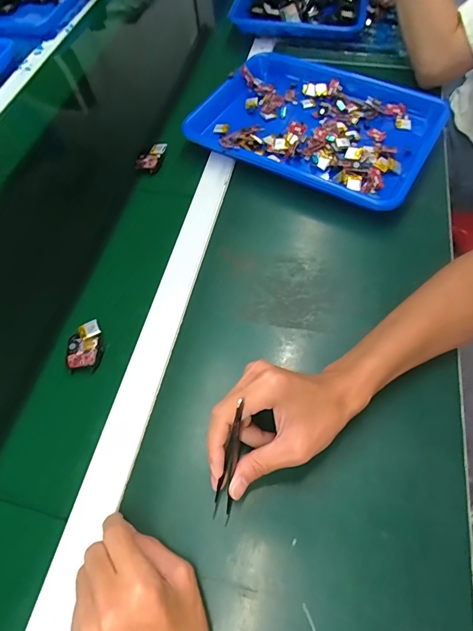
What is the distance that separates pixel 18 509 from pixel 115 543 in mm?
132

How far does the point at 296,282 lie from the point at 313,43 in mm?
508

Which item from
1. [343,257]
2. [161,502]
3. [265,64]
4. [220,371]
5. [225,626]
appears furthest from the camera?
[265,64]

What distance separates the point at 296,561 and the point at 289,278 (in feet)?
0.94

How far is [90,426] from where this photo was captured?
0.38 metres

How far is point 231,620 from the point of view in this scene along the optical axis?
293 mm

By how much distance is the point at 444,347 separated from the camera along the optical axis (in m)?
0.37

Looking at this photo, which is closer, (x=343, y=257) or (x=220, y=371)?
(x=220, y=371)

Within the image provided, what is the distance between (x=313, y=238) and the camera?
1.597 ft

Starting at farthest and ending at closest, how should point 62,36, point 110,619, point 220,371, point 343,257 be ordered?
point 62,36 > point 343,257 > point 220,371 > point 110,619

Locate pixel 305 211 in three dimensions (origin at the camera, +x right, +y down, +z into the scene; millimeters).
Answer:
(96, -146, 523)

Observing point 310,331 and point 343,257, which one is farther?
point 343,257

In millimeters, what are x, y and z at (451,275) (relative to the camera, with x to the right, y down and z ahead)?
(223, -41, 388)

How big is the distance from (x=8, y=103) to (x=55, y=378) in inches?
21.15

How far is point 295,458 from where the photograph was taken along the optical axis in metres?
0.29

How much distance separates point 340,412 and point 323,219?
298 mm

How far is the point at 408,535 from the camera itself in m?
0.31

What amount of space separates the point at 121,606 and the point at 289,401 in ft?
0.57

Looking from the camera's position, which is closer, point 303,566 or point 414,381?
point 303,566

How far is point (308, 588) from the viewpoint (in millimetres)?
300

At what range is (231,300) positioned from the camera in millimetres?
431

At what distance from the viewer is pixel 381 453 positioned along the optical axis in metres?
0.34

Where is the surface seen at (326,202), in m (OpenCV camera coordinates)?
(0.124, -0.155, 0.513)
